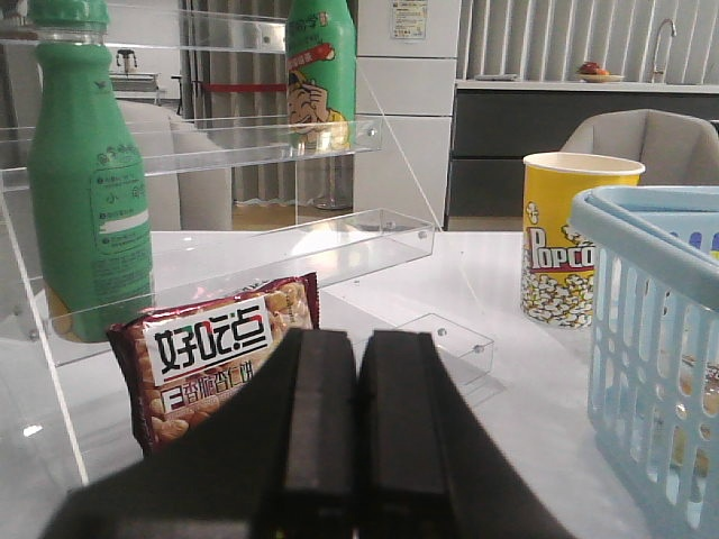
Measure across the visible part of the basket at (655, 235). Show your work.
Physical span ≈ 22.2 cm
Edge pixels: (644, 188), (644, 511)
Span in the image = 511 − 188 = 323 px
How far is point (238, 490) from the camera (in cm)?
6.5
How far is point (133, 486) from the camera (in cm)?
6.3
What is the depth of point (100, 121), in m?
0.321
